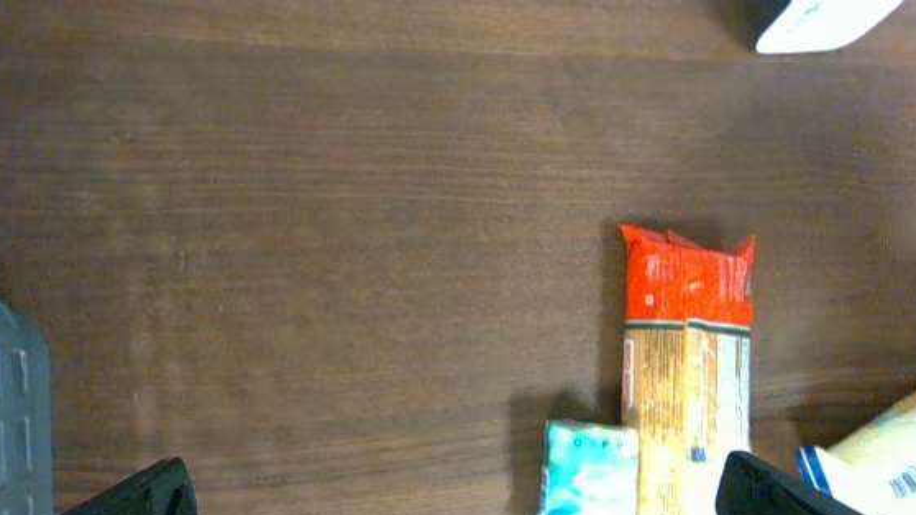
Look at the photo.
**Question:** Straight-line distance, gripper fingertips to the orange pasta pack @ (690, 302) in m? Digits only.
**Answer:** 0.278

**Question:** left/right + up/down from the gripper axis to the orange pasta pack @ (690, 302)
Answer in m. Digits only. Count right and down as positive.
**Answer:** 0.143, 0.077

